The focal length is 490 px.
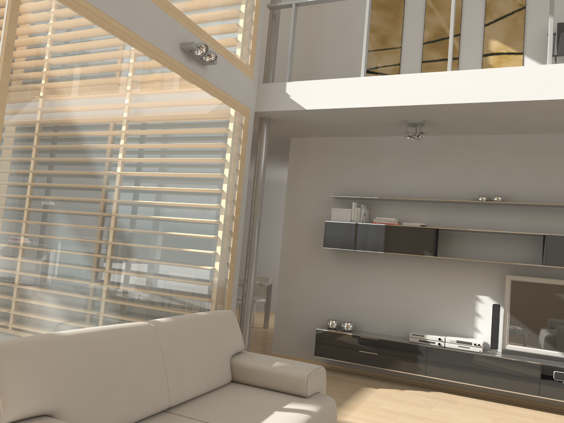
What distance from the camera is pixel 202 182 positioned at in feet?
14.1

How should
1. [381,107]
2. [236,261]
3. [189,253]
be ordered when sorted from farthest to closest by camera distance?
[236,261], [381,107], [189,253]

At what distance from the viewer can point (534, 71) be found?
407 cm

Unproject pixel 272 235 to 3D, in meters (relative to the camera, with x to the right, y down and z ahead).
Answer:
(-0.19, 0.50, 10.28)

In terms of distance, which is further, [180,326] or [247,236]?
[247,236]

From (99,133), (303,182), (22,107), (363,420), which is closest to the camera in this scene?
(22,107)

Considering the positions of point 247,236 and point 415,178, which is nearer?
point 415,178

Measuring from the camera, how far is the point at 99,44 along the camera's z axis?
3145 mm

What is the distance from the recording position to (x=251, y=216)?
5209 millimetres

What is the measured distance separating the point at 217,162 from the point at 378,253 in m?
2.05

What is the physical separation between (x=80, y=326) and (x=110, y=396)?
3.78 feet

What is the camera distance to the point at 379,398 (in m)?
4.52

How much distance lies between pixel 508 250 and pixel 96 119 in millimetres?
4095

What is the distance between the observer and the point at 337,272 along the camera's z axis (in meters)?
5.70

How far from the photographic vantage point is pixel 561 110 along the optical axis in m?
4.23

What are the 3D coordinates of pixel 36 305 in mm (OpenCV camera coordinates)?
(-1411, 540, 2808)

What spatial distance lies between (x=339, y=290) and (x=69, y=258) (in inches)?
133

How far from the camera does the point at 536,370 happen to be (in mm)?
4517

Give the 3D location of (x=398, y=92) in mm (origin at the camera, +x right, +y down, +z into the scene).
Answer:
(1078, -1099, 4522)

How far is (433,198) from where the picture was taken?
5355mm

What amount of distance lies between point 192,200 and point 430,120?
98.4 inches

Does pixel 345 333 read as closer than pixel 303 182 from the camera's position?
Yes

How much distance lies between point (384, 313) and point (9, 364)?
14.0 feet
